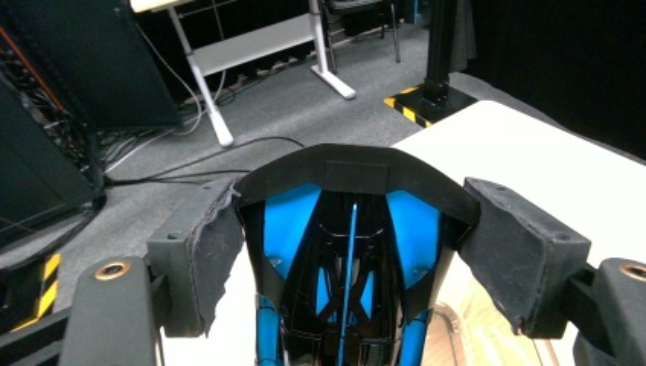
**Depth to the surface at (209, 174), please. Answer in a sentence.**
Along the camera's viewing axis, the surface at (209, 174) is 5.3 feet out.

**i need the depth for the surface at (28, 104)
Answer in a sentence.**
The surface at (28, 104) lies at roughly 5.3 feet from the camera.

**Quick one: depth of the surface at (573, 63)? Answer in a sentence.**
From the lens, the surface at (573, 63) is about 3.6 feet away.

